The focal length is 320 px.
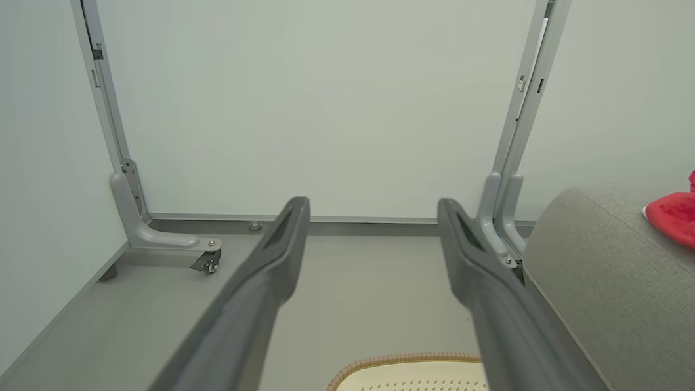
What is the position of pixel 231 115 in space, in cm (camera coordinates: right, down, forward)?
(-27.6, -19.1, 77.6)

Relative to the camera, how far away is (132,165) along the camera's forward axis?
0.817 meters

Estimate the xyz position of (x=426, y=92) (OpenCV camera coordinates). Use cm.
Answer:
(19.3, -25.3, 77.0)

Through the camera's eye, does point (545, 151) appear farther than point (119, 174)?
Yes

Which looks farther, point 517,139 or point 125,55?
point 517,139

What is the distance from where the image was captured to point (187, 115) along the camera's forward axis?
2.525ft

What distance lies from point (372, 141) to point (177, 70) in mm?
476

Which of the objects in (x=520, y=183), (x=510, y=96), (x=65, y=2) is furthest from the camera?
(x=520, y=183)

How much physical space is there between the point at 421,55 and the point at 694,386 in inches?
28.48

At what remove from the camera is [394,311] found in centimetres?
73.4

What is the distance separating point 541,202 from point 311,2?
2.732 ft

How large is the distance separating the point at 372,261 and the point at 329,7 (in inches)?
24.57

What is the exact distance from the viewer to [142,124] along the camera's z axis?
774mm

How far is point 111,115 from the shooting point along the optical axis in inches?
29.09

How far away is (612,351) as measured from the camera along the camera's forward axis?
1.518 ft

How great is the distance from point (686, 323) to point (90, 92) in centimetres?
102.1

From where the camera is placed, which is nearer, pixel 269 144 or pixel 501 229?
pixel 269 144

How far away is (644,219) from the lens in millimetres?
482

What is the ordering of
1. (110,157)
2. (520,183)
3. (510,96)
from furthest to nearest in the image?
(520,183) → (510,96) → (110,157)

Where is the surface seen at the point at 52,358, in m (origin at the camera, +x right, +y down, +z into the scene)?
(-0.556, 0.308, 0.602)

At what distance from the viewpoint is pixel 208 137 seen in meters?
0.797

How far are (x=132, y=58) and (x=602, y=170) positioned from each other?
125.9cm

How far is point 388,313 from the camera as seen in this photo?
0.727m
